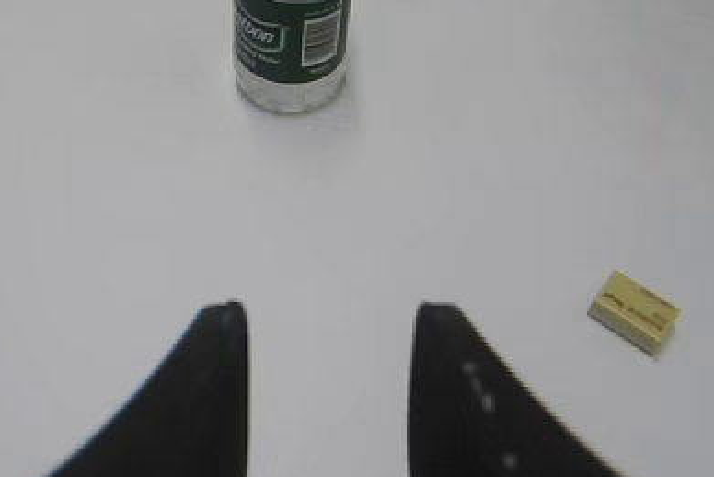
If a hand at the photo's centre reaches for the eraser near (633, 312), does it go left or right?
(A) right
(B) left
A
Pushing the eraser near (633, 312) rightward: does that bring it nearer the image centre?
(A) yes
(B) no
B
